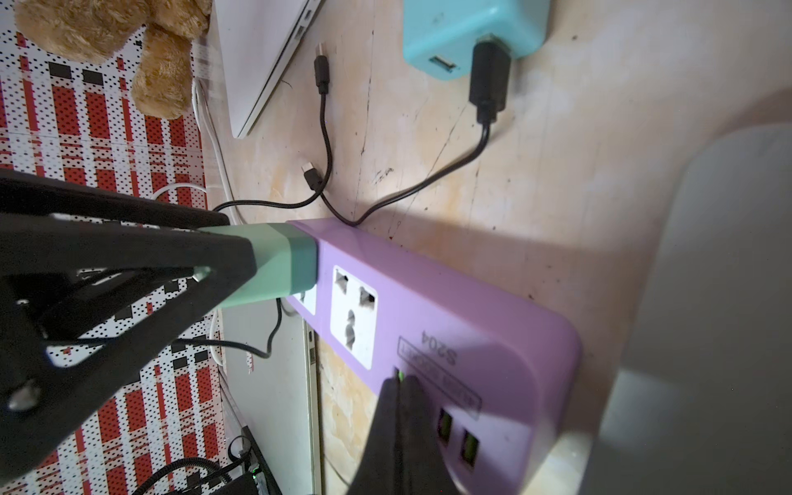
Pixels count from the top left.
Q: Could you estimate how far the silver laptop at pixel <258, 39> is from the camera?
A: 22.0 cm
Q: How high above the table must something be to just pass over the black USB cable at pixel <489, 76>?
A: 2.1 cm
